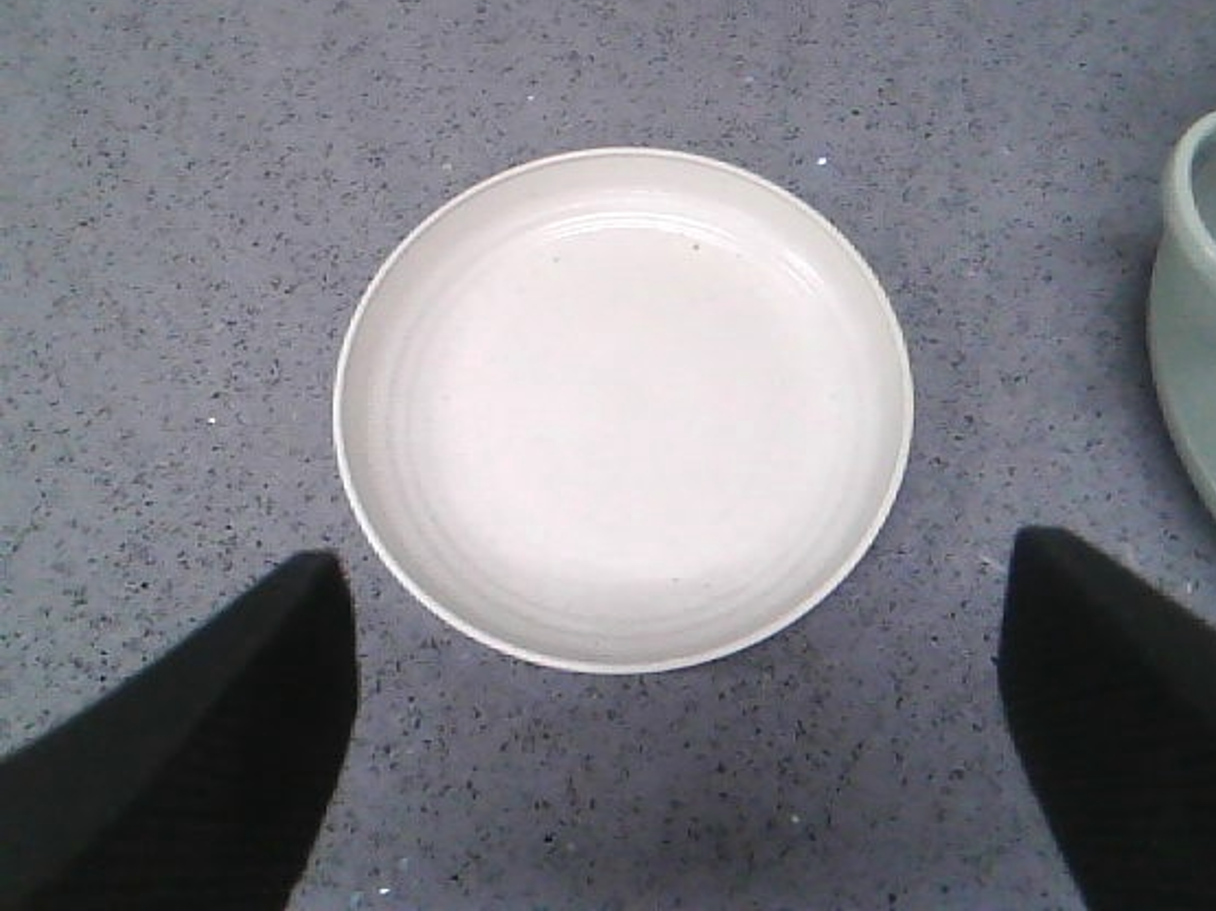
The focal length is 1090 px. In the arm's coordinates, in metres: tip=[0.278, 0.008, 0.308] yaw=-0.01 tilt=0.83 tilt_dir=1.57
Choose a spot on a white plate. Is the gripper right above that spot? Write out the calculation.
White plate: pixel (625, 373)
Where the gripper would land: (659, 783)
Error right in the image ≈ -0.013 m
Error up in the image ≈ 0.136 m
Image right, in the arm's axes = (cos(yaw), sin(yaw)) = (cos(-0.01), sin(-0.01)) = (1.000, -0.010)
Image up, in the arm's axes = (-sin(yaw), cos(yaw)) = (0.010, 1.000)
Move = error right × image right + error up × image up = -0.013 × (1.000, -0.010) + 0.136 × (0.010, 1.000) = (-0.012, 0.136) m
Goal = tip + move = (0.278, 0.008) + (-0.012, 0.136) = (0.266, 0.144) m
Distance to move = √((-0.012)² + 0.136²) = 0.137 m
Lined up (within 0.02 m)? 0.137 ≥ 0.02, so no
